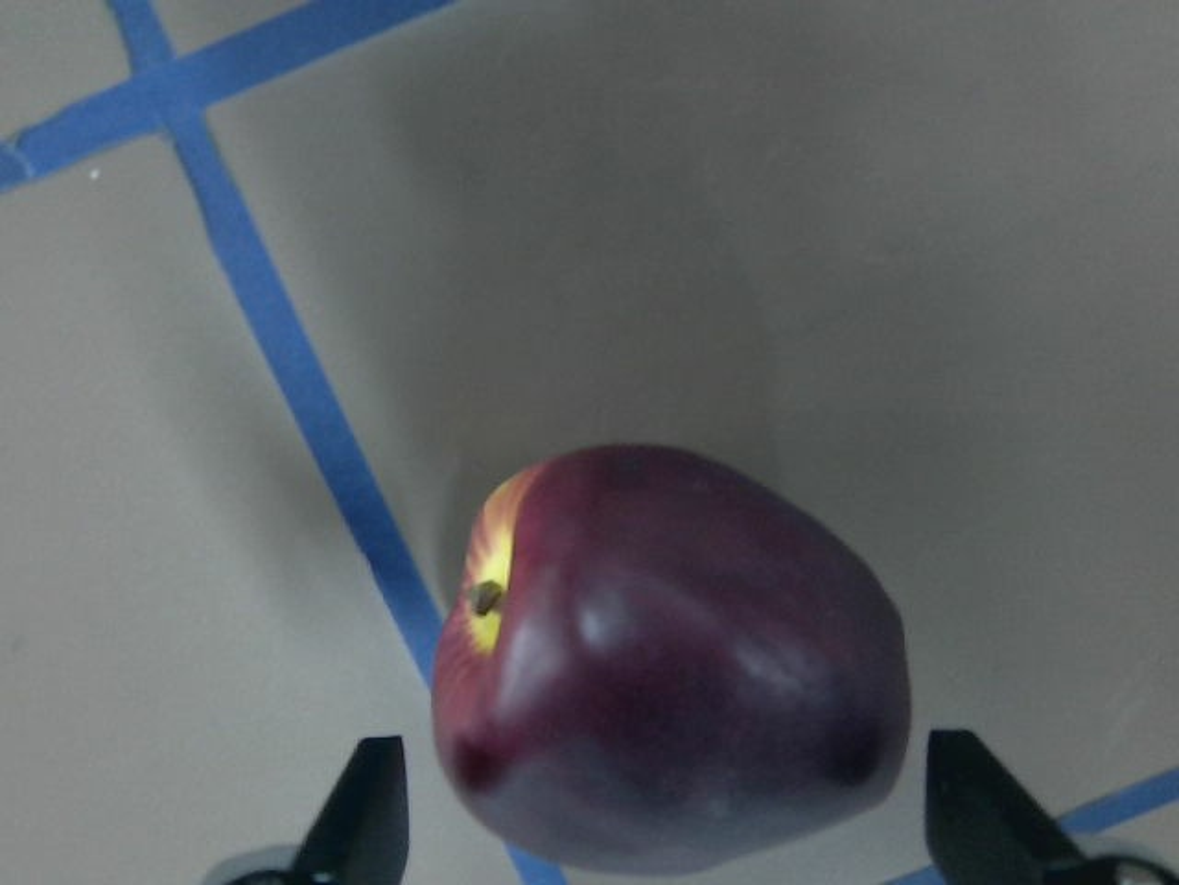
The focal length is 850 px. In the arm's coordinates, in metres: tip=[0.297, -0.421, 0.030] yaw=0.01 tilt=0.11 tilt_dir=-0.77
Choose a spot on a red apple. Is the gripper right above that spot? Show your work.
Red apple: pixel (673, 677)
Going straight down, the gripper lands at: (660, 752)
Error right in the image ≈ -0.002 m
Error up in the image ≈ 0.028 m
Image right, in the arm's axes = (cos(yaw), sin(yaw)) = (cos(0.01), sin(0.01)) = (1.000, 0.010)
Image up, in the arm's axes = (-sin(yaw), cos(yaw)) = (-0.010, 1.000)
Move = error right × image right + error up × image up = -0.002 × (1.000, 0.010) + 0.028 × (-0.010, 1.000) = (-0.002, 0.028) m
Target = tip + move = (0.297, -0.421) + (-0.002, 0.028) = (0.295, -0.393) m
Distance to move = √((-0.002)² + 0.028²) = 0.028 m
Lined up (within 0.02 m)? 0.028 ≥ 0.02, so no
